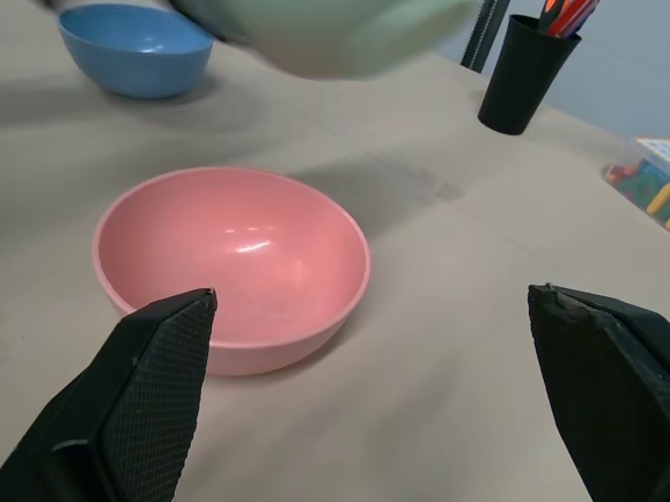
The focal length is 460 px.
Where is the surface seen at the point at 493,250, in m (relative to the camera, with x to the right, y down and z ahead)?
(0.123, 0.000, 0.355)

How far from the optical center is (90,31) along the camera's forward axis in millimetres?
416

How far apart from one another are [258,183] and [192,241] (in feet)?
0.170

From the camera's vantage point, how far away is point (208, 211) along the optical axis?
26.8 cm

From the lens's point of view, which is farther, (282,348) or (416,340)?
(416,340)

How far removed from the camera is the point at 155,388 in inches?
2.74

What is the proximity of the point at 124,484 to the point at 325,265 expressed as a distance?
21.1cm

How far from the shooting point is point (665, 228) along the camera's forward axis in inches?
17.84

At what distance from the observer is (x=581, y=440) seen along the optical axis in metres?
0.078

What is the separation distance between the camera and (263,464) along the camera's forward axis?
0.195 m

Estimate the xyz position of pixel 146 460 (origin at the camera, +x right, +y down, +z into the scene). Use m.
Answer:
(-0.028, 0.031, 0.066)

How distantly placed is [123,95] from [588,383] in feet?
1.438

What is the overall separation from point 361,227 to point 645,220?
318mm

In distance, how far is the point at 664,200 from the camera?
1.482 feet

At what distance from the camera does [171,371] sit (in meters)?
0.076

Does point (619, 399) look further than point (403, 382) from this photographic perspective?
No

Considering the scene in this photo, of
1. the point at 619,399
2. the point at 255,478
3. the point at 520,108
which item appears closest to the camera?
the point at 619,399
